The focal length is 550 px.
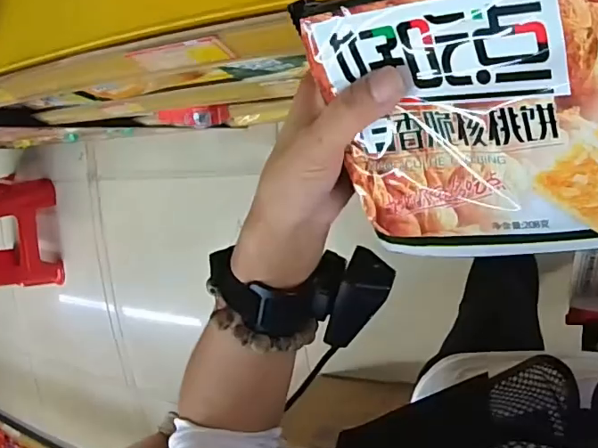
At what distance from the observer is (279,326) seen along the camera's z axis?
33.3cm

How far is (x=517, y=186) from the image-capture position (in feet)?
0.734

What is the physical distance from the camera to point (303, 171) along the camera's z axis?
0.863 ft

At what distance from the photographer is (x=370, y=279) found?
331 mm

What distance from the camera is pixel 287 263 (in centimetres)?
30.9
